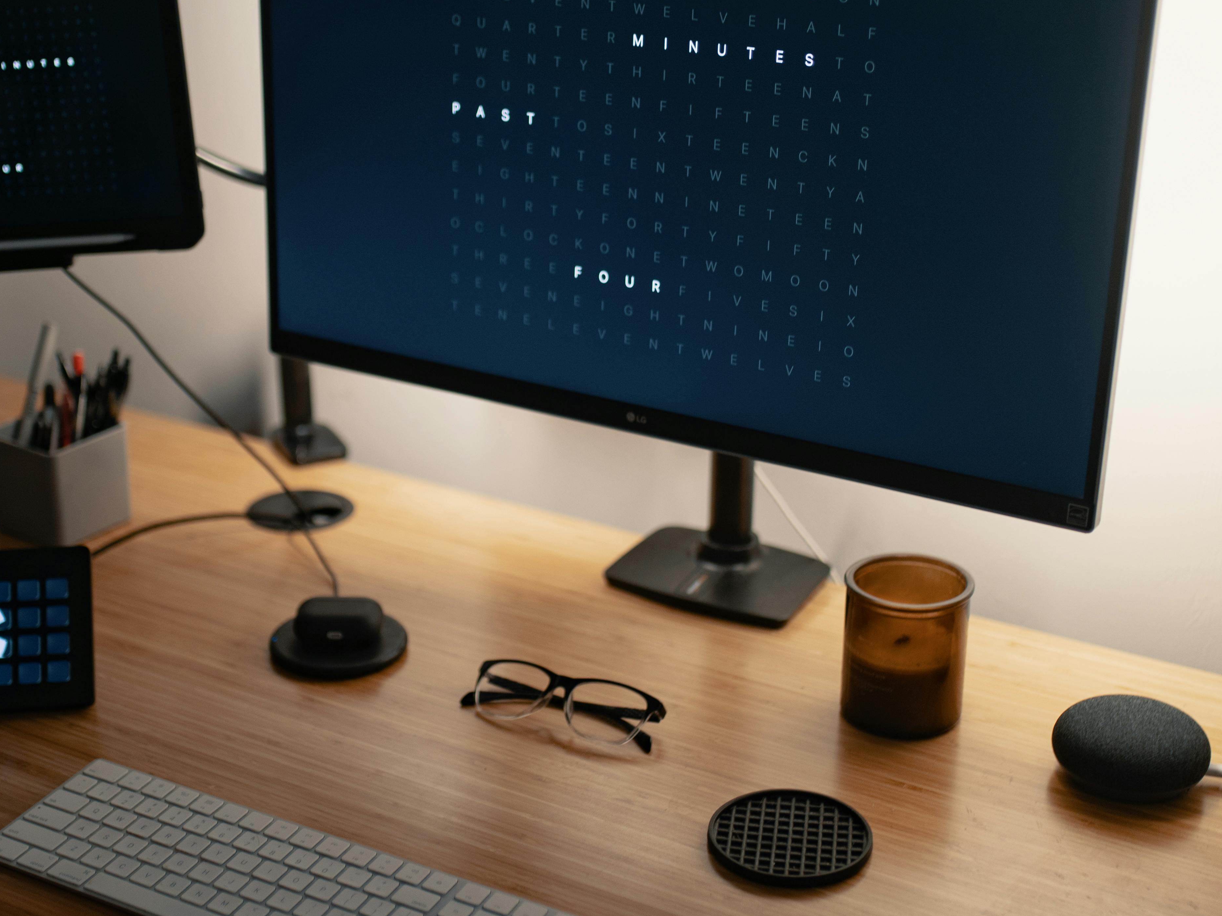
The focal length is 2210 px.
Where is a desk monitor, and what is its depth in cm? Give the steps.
Position in the image: (715, 162)
Opposite edges: (264, 56), (1119, 261)
Size in the image = √((1119 − 264)² + (261 − 56)²) = 879 px
Real size ≈ 55.7 cm
Distance = focal length × real size / size in the image = 2210 × 55.7 / 879 = 140.0 cm
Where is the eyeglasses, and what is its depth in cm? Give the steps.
Position in the image: (569, 693)
Opposite edges: (476, 682), (659, 719)
Size in the image = √((659 − 476)² + (719 − 682)²) = 187 px
Real size ≈ 12.1 cm
Distance = focal length × real size / size in the image = 2210 × 12.1 / 187 = 143.0 cm
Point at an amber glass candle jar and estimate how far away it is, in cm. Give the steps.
Position in the image: (904, 644)
Opposite edges: (898, 735), (913, 554)
Size in the image = √((913 − 898)² + (735 − 554)²) = 182 px
Real size ≈ 11.3 cm
Distance = focal length × real size / size in the image = 2210 × 11.3 / 182 = 137.2 cm
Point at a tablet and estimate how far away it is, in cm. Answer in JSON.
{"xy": [4, 115], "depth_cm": 152.0}
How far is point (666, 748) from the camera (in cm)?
137.5
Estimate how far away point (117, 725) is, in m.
1.402
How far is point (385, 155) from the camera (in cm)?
152.6
